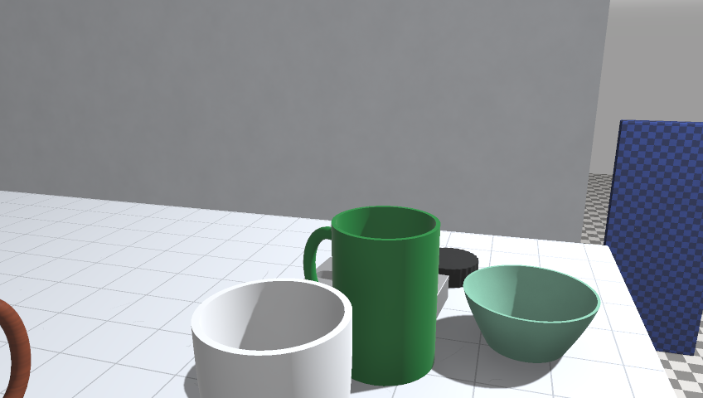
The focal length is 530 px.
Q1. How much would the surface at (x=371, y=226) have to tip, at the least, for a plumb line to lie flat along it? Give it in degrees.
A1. 0 degrees.

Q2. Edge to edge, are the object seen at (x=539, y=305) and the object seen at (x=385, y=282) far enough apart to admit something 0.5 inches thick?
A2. Yes.

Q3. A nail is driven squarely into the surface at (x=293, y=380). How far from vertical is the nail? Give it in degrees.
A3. 89 degrees.

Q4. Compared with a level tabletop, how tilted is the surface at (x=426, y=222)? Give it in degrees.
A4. 90 degrees.

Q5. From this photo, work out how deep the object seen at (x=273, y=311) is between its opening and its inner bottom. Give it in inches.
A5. 3.1 inches.

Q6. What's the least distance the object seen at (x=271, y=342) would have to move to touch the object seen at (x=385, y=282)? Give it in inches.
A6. 0.7 inches.

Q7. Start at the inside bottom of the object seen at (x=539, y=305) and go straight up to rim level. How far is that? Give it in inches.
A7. 1.7 inches.

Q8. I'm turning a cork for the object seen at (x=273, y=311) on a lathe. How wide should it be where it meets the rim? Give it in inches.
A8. 3.1 inches.

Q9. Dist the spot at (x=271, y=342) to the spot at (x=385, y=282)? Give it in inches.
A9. 3.3 inches.

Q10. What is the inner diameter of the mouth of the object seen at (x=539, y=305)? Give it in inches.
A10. 3.8 inches.

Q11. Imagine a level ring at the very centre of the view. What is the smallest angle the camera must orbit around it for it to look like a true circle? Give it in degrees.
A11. 74 degrees.

